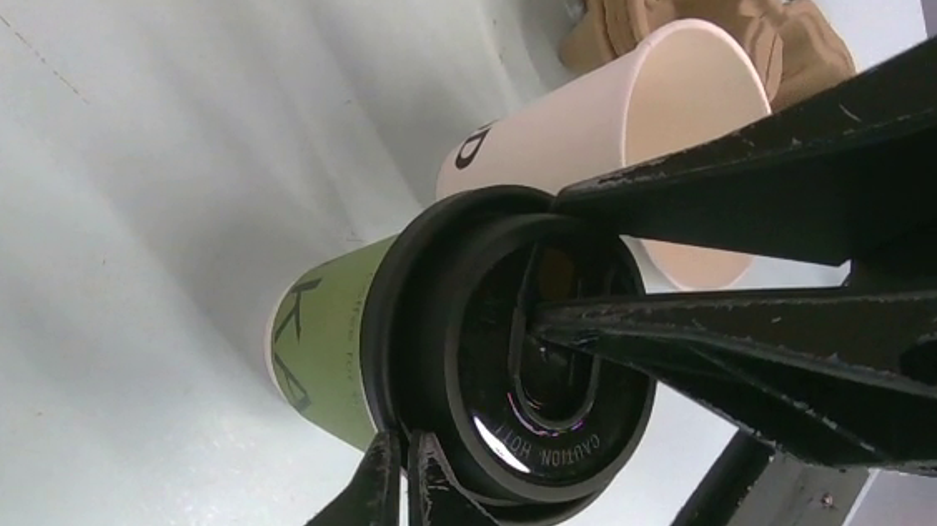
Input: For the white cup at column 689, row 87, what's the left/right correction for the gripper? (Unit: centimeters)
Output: right 10.2 centimeters
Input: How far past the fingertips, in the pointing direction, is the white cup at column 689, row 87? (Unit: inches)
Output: roughly 5.5 inches
